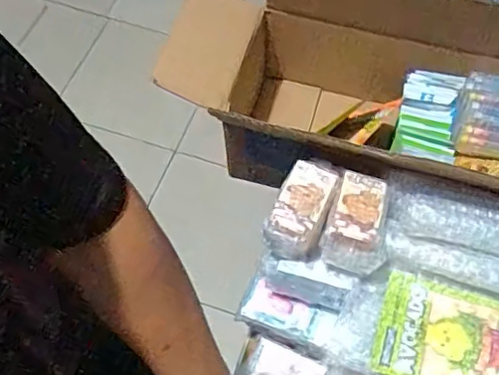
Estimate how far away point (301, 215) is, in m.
0.574
